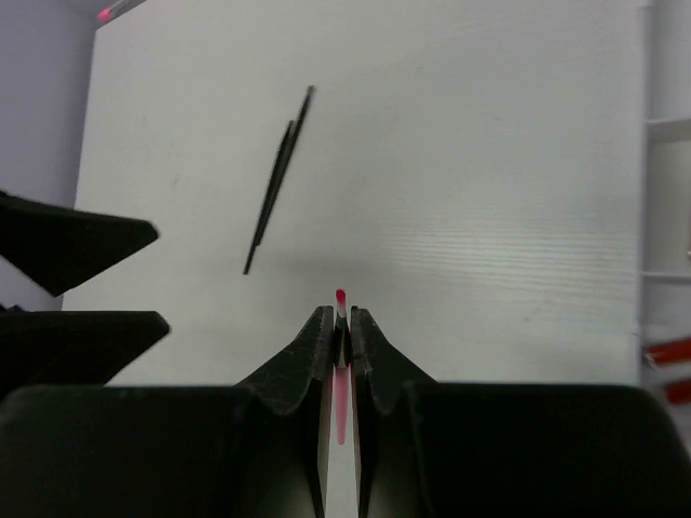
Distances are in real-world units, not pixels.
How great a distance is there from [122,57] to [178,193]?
29.7 cm

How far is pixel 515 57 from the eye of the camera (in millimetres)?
296

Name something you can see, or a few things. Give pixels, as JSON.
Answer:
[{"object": "thin pink brush", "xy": [340, 394]}]

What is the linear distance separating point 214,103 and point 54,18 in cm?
45.0

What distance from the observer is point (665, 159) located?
0.740 feet

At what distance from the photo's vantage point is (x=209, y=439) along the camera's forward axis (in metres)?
0.038

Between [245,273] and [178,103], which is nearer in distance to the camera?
[245,273]

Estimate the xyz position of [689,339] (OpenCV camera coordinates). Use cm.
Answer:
(18.0, 4.3, 21.8)

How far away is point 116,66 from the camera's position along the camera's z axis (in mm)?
657

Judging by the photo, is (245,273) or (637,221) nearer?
(637,221)

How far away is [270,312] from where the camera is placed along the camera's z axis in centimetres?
40.9

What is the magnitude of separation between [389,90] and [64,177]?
2.069 ft

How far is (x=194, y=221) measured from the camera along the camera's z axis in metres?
0.494

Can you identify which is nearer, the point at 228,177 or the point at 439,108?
the point at 439,108

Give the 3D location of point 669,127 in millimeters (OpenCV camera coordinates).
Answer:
(170, -67, 217)

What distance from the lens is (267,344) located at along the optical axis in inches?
16.00

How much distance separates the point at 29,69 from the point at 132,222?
62.4 cm

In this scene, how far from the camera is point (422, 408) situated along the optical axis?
3.9 cm
